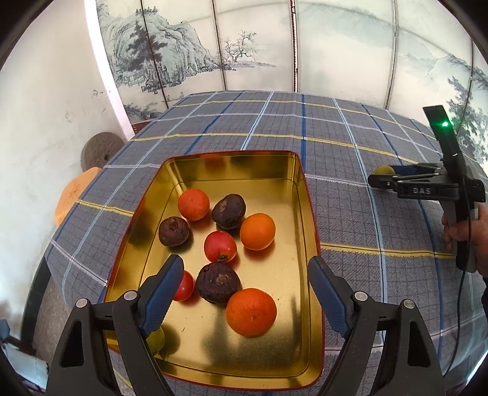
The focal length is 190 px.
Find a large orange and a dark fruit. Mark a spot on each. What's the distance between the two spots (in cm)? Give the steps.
Large orange: pixel (251, 308), depth ≈ 12.2 cm
Dark fruit: pixel (229, 210), depth ≈ 19.7 cm
Difference across the image ≈ 7.3 cm
Depth difference = 19.7 − 12.2 = 7.5 cm
Distance = √(difference across the image² + depth difference²) = √(7.3² + 7.5²) = 10.5 cm
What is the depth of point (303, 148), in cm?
30.5
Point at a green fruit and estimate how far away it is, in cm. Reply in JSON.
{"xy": [383, 169], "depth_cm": 21.4}
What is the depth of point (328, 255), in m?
0.179
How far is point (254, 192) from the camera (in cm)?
24.5
